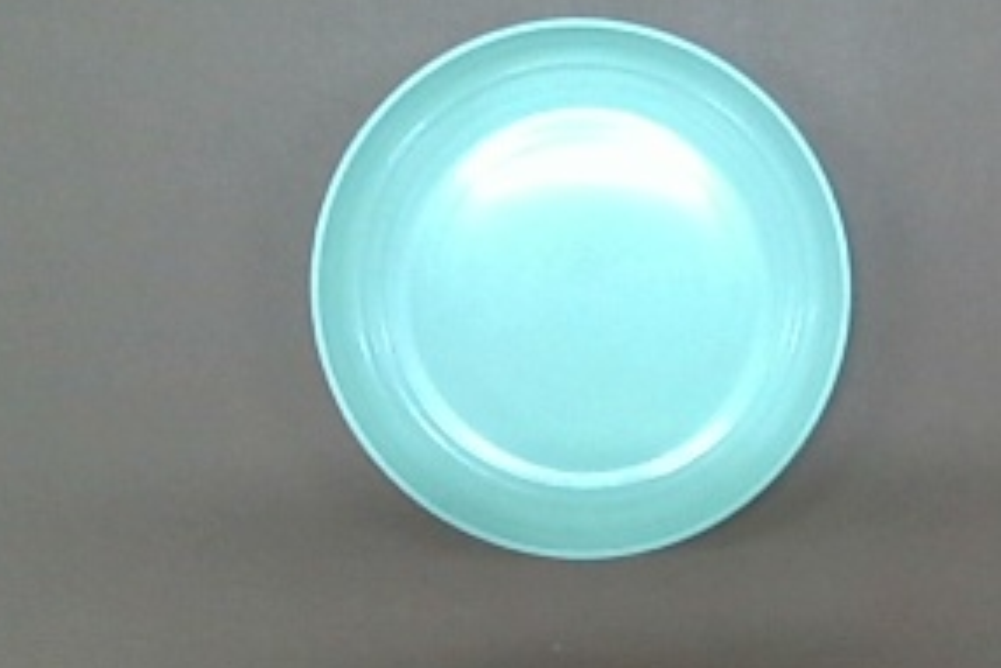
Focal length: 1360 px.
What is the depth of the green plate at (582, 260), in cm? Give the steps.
Physical size ≈ 19.8 cm
Edges: (392, 97), (773, 478)
Apparent size = √((773 − 392)² + (478 − 97)²) = 539 px
Distance from the camera = focal length × physical size ÷ apparent size = 1360 × 19.8 ÷ 539 = 50.0 cm
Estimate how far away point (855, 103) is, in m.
0.515
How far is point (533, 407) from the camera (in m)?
0.522
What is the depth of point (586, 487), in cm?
52.3
